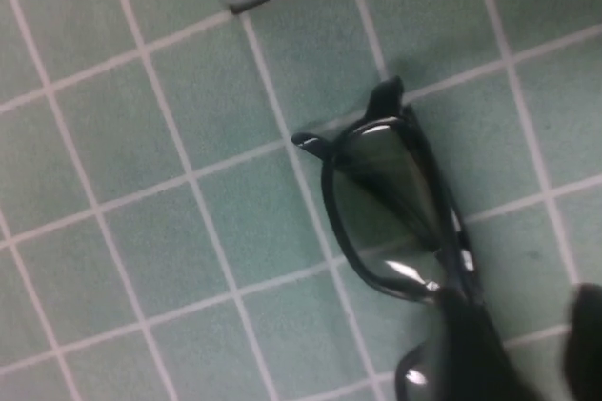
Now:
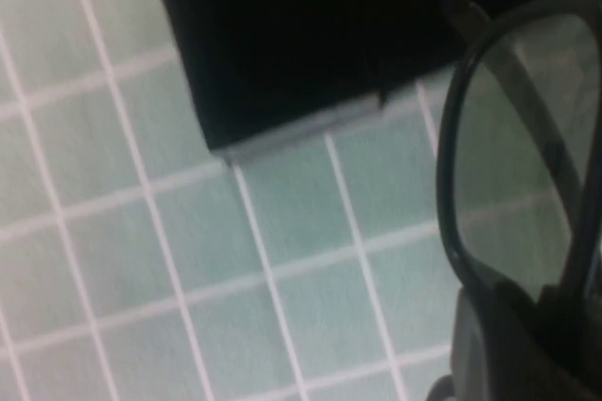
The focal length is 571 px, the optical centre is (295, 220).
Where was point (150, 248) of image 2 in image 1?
[153, 119]
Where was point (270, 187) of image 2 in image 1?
[284, 38]
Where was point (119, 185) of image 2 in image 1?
[112, 48]
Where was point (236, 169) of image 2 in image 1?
[245, 19]
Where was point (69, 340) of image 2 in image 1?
[73, 227]
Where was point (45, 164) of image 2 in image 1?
[28, 29]
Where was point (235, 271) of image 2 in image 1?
[250, 141]
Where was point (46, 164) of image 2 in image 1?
[29, 29]
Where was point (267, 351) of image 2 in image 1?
[290, 229]
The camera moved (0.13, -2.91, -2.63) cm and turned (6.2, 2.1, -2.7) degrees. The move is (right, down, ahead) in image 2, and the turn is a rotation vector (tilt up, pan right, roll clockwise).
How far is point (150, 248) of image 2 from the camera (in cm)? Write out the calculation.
In image 1: (153, 119)
Lens distortion: small
With the camera's turn undone = (153, 119) rotated by (-6.2, -2.1, 2.7) degrees = (136, 174)
Shift in y = 174 - 248 = -74 px
Pixels from centre = 174 - 220 = -46 px
Depth = (focal length · move down - pixels from centre · move ahead) / shift = (571 · (-2.91) - (-46) · (-2.63)) / (-74) = (-1661.61 - 120.98) / (-74) = -1782.59 / (-74) = 24.1 cm
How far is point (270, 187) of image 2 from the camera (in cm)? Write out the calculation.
In image 1: (284, 38)
Lens distortion: small
With the camera's turn undone = (284, 38) rotated by (-6.2, -2.1, 2.7) degrees = (271, 103)
Shift in y = 103 - 187 = -84 px
Pixels from centre = 103 - 220 = -117 px
Depth = (focal length · move down - pixels from centre · move ahead) / shift = (571 · (-2.91) - (-117) · (-2.63)) / (-84) = (-1661.61 - 307.71) / (-84) = -1969.32 / (-84) = 23.4 cm
